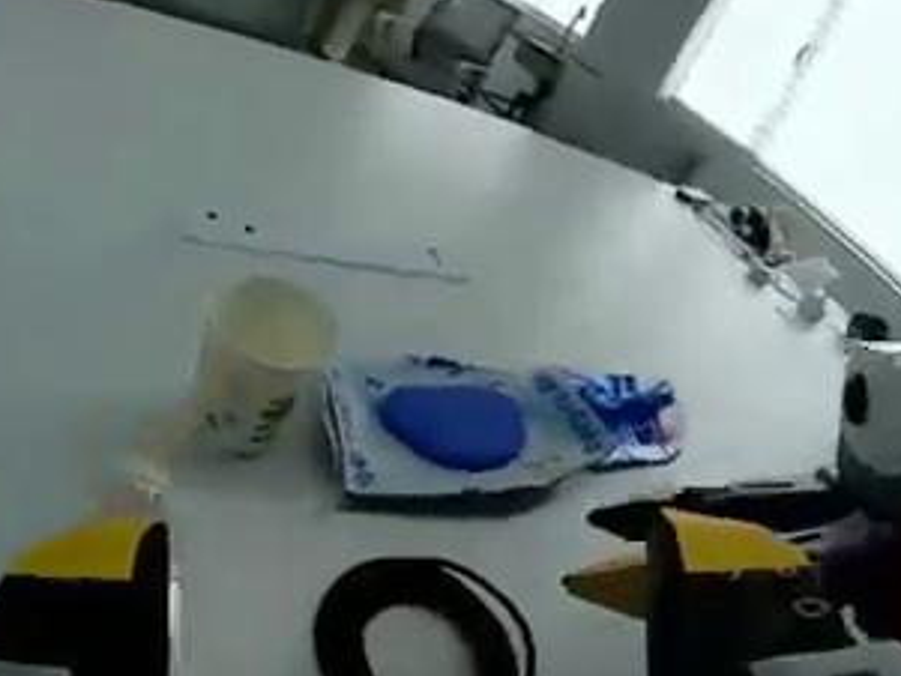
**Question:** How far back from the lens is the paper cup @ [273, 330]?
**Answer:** 12.5 inches.

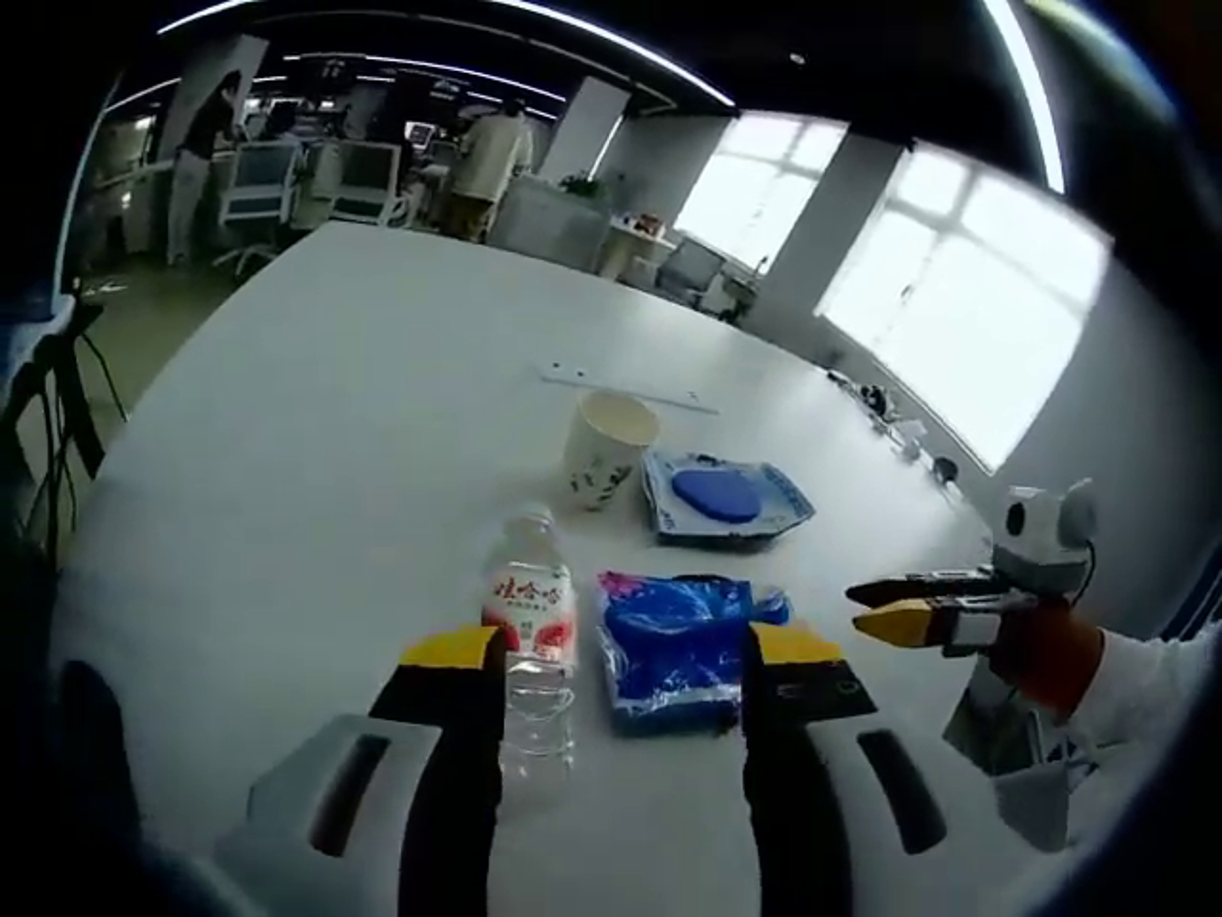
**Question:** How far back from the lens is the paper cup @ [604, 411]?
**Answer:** 12.9 inches.

